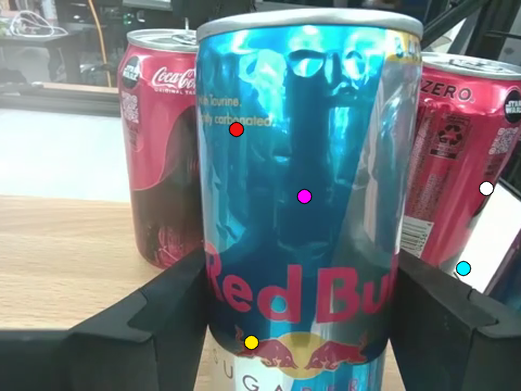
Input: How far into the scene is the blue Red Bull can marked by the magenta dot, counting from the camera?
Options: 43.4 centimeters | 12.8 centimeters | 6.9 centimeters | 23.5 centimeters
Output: 6.9 centimeters
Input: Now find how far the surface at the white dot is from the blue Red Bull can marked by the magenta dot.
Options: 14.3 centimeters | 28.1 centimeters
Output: 14.3 centimeters
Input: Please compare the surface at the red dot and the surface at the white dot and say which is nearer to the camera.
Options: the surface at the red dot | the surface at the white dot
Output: the surface at the red dot
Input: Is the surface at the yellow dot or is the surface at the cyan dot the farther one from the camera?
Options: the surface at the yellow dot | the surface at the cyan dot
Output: the surface at the cyan dot
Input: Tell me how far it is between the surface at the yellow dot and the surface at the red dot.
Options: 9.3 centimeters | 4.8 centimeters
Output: 4.8 centimeters
